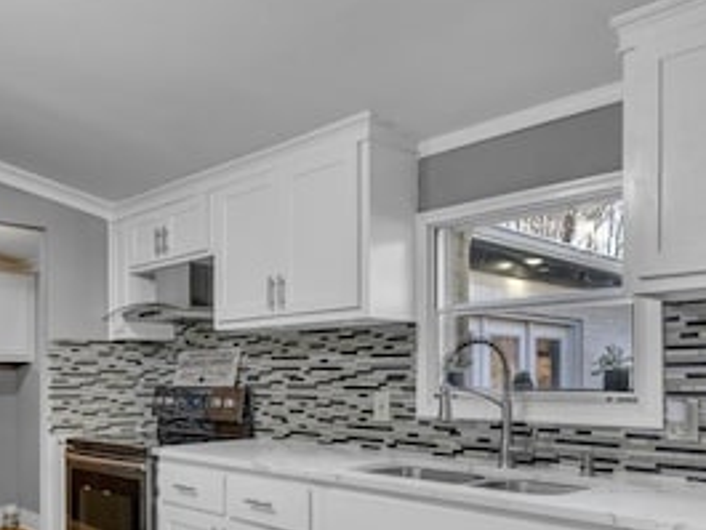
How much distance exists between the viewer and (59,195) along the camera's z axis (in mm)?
3864

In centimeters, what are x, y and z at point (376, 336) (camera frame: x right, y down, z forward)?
(8, 32, 320)

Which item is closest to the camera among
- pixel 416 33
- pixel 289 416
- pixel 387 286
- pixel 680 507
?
pixel 680 507

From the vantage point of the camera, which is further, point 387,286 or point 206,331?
point 206,331

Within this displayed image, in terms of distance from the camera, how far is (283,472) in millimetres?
2563

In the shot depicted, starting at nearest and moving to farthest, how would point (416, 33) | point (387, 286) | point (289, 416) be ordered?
point (416, 33) → point (387, 286) → point (289, 416)

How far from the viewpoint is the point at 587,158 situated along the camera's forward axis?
8.80 feet

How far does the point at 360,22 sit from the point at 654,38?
0.79 m

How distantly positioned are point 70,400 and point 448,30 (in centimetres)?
267

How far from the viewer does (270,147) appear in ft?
10.7

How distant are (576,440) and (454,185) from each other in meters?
1.08

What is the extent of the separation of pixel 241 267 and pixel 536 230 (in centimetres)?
125

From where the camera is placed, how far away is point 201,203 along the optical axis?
11.7 feet

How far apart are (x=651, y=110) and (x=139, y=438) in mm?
3093

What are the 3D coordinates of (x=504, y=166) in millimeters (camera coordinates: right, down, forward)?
(521, -334, 2897)

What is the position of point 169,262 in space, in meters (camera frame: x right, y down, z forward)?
(-0.96, -0.01, 3.74)

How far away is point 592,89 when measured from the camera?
2631 mm

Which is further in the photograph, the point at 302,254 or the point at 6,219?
the point at 6,219

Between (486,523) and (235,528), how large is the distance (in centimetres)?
112

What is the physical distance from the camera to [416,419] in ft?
9.82

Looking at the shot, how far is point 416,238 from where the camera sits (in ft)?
10.1

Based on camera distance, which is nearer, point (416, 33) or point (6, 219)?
point (416, 33)

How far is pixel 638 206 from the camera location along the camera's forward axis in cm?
214
